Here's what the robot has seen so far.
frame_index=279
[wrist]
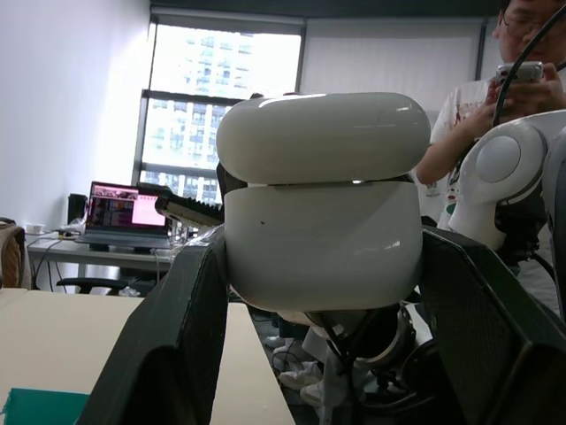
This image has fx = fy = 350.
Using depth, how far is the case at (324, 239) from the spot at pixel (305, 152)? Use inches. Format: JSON {"result_in": 0.9}
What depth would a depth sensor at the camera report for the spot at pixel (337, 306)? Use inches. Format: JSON {"result_in": 3.5}
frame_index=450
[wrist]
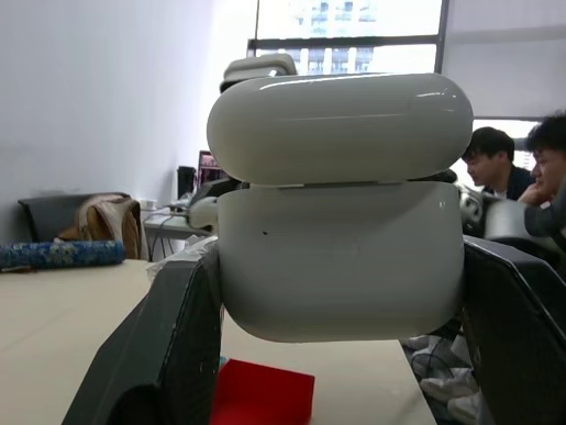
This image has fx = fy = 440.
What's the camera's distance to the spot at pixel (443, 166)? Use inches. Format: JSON {"result_in": 3.3}
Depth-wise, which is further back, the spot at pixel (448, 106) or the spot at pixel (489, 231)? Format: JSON {"result": "spot at pixel (489, 231)"}
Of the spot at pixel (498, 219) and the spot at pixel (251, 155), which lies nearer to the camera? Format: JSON {"result": "spot at pixel (251, 155)"}
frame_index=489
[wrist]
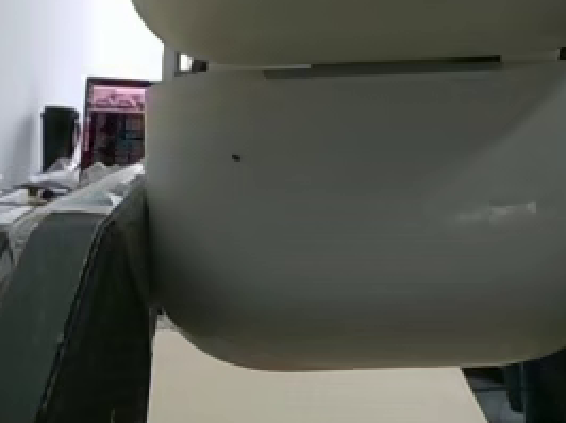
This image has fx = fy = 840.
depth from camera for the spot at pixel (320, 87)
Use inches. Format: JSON {"result_in": 3.5}
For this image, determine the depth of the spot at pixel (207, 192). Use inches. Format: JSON {"result_in": 3.6}
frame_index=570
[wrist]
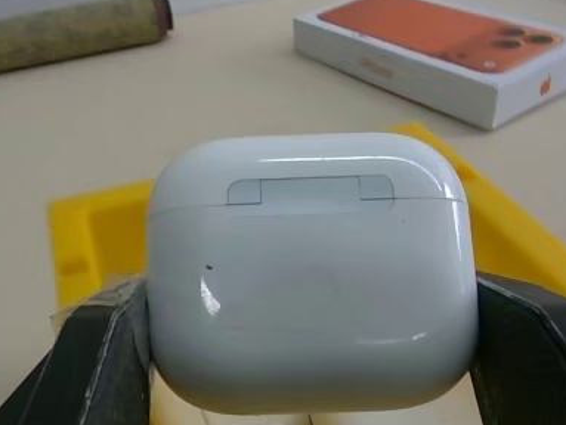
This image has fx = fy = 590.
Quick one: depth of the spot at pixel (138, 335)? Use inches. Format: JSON {"result_in": 3.4}
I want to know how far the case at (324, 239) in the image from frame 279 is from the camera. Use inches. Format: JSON {"result_in": 3.5}
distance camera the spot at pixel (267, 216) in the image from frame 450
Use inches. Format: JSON {"result_in": 3.5}
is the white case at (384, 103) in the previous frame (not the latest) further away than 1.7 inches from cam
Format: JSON {"result": true}
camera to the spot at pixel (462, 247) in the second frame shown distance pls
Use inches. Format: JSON {"result_in": 3.6}
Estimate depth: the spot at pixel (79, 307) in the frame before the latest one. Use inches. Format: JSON {"result_in": 2.8}
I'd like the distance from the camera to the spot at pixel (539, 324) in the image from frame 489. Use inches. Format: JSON {"result_in": 3.5}
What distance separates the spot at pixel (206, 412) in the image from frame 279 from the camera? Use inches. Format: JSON {"result_in": 2.8}
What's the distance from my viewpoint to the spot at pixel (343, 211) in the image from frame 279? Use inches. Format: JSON {"result_in": 3.5}
